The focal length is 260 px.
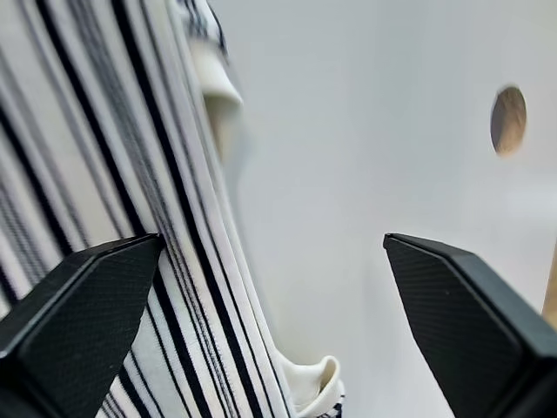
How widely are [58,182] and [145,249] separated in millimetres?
35

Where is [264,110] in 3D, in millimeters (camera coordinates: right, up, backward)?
(-5, 46, -106)

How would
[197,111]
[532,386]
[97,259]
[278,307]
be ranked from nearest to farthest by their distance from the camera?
[532,386] → [97,259] → [197,111] → [278,307]

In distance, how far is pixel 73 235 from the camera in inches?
3.47

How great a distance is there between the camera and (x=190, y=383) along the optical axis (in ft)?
0.366

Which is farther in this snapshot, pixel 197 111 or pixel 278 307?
pixel 278 307

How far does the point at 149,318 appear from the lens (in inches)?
4.00

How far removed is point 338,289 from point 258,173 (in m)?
0.075

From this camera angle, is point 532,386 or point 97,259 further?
point 97,259

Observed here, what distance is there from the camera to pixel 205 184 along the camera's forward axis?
3.79 inches

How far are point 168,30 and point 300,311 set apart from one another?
12.2 centimetres

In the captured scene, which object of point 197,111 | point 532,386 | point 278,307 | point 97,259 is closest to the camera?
point 532,386

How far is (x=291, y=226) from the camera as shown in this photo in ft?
0.397

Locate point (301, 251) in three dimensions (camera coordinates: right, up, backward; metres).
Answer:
(0.012, -0.013, -0.126)

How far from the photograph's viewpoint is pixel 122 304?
0.075 m

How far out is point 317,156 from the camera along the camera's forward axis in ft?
0.402

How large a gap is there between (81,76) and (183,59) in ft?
0.099

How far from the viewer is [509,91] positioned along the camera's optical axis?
0.593ft

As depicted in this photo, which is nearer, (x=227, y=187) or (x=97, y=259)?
(x=97, y=259)

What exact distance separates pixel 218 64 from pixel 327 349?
13.9 centimetres

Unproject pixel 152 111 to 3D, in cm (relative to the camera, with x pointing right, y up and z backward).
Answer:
(-4.0, 3.6, -8.5)

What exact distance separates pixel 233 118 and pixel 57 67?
0.054 meters

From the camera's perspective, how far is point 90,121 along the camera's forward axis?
8.2 centimetres
